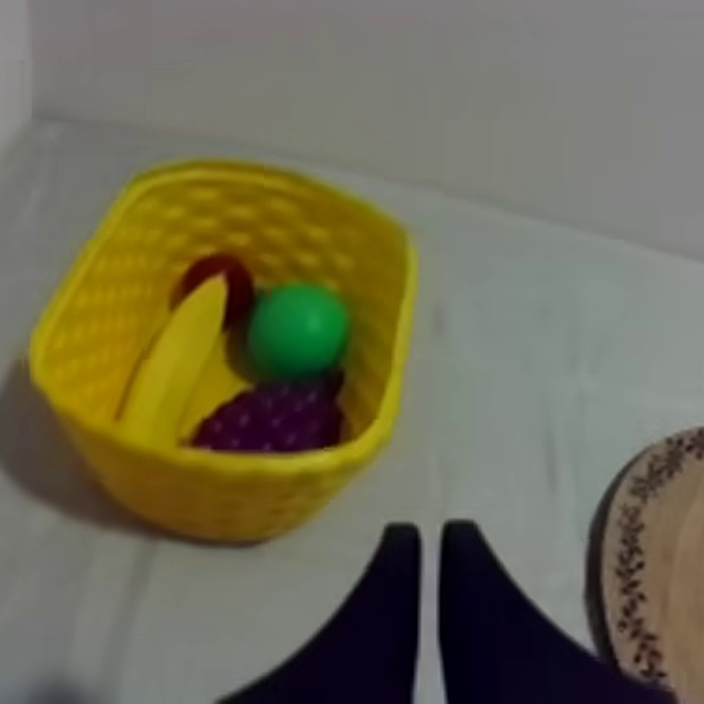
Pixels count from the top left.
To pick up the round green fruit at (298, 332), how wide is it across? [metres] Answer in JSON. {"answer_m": 0.062}
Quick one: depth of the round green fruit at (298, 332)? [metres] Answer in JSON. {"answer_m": 0.437}
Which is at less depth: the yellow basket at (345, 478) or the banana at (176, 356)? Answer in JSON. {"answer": "yellow basket"}
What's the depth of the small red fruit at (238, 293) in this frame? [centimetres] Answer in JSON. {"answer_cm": 47.5}
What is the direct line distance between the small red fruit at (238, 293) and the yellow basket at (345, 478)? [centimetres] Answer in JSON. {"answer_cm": 18.3}
